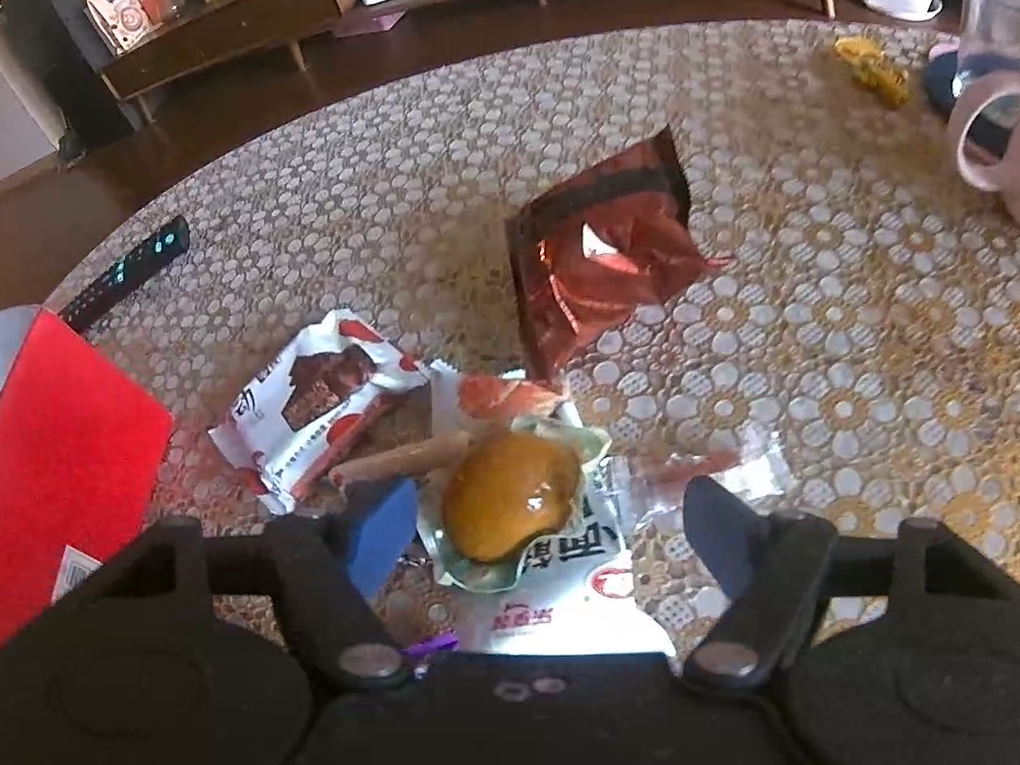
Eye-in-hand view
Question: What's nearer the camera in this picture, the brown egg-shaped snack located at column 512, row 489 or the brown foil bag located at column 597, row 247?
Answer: the brown egg-shaped snack

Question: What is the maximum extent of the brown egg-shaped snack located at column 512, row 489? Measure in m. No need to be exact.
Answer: 0.05 m

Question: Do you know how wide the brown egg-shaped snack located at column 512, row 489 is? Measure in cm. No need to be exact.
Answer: 3 cm

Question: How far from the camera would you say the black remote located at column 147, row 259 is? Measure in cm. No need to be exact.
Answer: 38 cm

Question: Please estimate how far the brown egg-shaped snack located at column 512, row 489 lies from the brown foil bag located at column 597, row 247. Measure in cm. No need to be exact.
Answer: 10 cm

